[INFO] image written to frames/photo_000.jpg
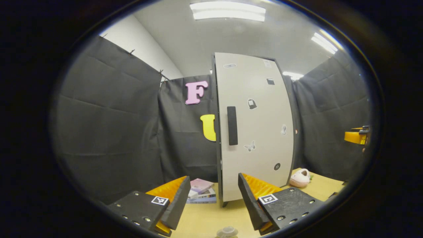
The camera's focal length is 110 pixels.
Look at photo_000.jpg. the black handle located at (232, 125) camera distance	16.5 in
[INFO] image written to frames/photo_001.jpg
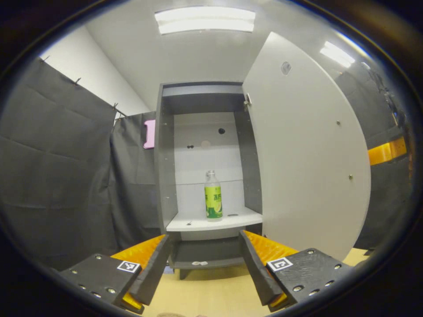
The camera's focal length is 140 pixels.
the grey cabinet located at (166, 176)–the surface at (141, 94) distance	120.1 in
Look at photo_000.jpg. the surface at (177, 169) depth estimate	37.7 in
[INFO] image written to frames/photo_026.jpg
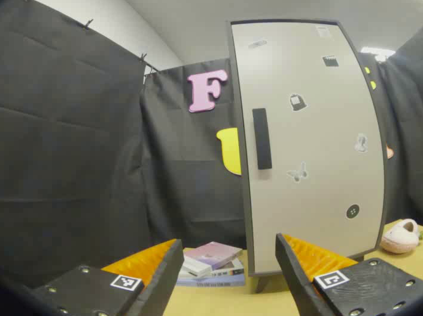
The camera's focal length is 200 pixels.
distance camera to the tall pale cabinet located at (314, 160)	16.5 in
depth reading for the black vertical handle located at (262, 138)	17.2 in
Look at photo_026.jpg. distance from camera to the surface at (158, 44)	88.5 in
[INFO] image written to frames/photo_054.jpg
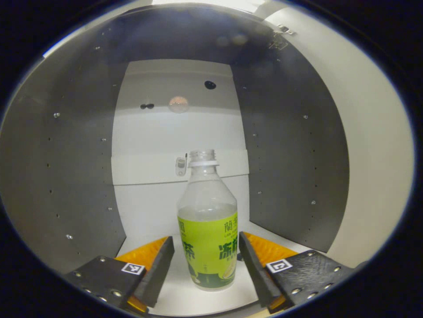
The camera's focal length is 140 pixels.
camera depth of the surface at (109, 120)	10.6 in
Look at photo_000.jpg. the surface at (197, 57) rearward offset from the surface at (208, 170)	57.4 in
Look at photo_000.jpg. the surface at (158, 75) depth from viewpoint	49.6 in
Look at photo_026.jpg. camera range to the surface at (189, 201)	42.6 in
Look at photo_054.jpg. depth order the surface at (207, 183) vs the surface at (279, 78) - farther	The surface at (279, 78)
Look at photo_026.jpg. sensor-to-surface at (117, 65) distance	41.4 in
